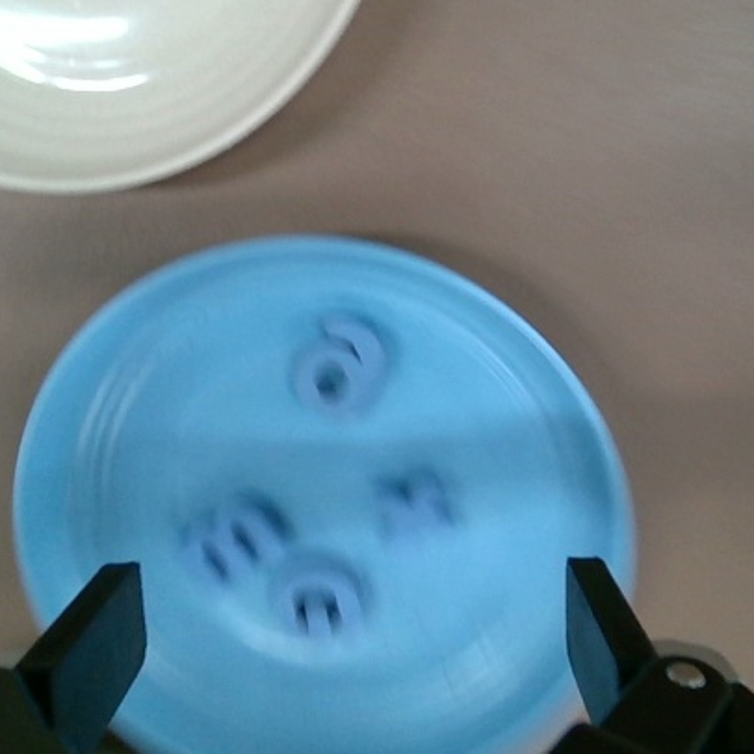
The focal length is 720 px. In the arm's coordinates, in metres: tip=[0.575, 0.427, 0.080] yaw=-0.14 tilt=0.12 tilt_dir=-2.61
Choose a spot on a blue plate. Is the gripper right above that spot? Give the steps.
Blue plate: pixel (346, 461)
Going straight down, the gripper lands at: (389, 444)
Gap right in the image ~ -0.014 m
Gap up in the image ~ -0.006 m
Image right, in the arm's axes = (cos(yaw), sin(yaw)) = (cos(-0.14), sin(-0.14)) = (0.990, -0.140)
Image up, in the arm's axes = (-sin(yaw), cos(yaw)) = (0.140, 0.990)
Move = gap right * image right + gap up * image up = -0.014 * (0.990, -0.140) + (-0.006) * (0.140, 0.990) = (-0.015, -0.004) m
Target = tip + move = (0.575, 0.427) + (-0.015, -0.004) = (0.560, 0.423) m
Length of the move = sqrt((-0.015)**2 + (-0.004)**2) = 0.016 m
Lined up (within 0.02 m)? 0.016 < 0.02, so yes
